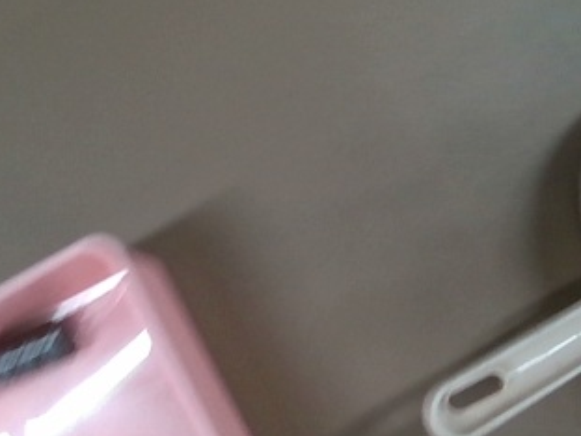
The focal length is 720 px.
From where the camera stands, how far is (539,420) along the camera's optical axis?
424 millimetres

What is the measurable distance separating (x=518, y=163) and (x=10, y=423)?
1.152ft

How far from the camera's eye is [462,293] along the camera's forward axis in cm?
43.1

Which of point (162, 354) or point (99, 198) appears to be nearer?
point (162, 354)

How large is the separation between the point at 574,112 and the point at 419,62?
97 mm

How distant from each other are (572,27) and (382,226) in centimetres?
16.3

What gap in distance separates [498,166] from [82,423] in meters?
0.298

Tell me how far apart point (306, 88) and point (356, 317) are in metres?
0.142

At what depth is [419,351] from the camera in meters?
0.431

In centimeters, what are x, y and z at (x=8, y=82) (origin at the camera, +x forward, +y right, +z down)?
(45.7, -17.6, -8.4)

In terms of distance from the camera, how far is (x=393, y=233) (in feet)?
1.430

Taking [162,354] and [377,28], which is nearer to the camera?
[162,354]

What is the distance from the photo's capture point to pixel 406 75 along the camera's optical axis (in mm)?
441

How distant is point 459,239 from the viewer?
0.433 metres

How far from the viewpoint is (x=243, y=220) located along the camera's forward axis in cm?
44.1

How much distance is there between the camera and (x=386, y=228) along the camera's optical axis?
1.431 ft

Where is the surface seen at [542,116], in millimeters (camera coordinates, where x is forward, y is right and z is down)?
(434, 150, -60)

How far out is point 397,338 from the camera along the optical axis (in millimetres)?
432

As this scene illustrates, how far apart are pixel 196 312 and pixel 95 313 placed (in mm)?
62

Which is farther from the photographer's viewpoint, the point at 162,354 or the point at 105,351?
the point at 105,351

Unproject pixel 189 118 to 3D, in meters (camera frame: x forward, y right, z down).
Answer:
(0.447, -0.062, -0.060)
